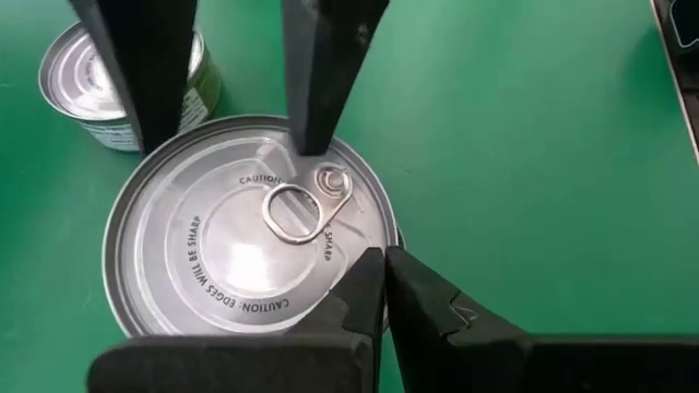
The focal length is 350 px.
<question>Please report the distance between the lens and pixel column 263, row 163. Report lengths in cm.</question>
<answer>11.7 cm</answer>
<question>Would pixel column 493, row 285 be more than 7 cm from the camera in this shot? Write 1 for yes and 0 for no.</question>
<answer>1</answer>
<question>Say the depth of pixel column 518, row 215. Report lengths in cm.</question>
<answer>18.4 cm</answer>
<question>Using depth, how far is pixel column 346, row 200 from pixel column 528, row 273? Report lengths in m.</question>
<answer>0.109 m</answer>
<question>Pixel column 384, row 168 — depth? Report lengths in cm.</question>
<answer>19.6 cm</answer>
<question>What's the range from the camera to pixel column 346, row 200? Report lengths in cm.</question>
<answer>11.7 cm</answer>
